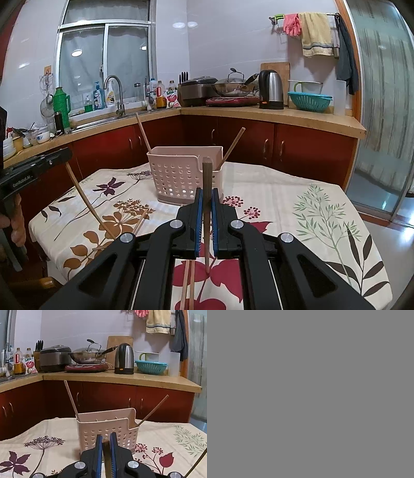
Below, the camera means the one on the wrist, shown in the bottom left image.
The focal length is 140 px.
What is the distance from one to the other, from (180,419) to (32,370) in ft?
4.213

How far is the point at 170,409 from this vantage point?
780 mm

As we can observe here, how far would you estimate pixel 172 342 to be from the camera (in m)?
1.154

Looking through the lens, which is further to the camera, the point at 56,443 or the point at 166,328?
the point at 166,328

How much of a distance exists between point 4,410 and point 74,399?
503 millimetres

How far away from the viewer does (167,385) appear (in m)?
0.739

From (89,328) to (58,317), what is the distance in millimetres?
476

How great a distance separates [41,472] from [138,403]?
2.202ft

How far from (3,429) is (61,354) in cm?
77.6

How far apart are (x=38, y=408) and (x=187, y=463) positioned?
1033 millimetres

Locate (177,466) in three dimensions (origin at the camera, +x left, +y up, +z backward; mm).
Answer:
(-237, -227, -341)

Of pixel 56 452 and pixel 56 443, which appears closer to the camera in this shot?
pixel 56 452

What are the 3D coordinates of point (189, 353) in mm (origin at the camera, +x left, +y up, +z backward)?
(-1009, 495, -1322)

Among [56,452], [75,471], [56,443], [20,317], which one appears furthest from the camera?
[20,317]

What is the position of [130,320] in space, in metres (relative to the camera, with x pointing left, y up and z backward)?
(-0.264, 0.758, -1.232)

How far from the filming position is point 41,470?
327mm

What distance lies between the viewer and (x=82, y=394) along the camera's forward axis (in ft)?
3.080

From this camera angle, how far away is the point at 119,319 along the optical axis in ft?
4.132

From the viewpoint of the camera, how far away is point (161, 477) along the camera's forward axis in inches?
2.62

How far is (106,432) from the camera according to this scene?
0.359 meters

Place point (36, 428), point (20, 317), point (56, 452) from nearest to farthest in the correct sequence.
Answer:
1. point (56, 452)
2. point (36, 428)
3. point (20, 317)

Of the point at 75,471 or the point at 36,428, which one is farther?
the point at 36,428

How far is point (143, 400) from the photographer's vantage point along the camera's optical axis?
2.684 ft
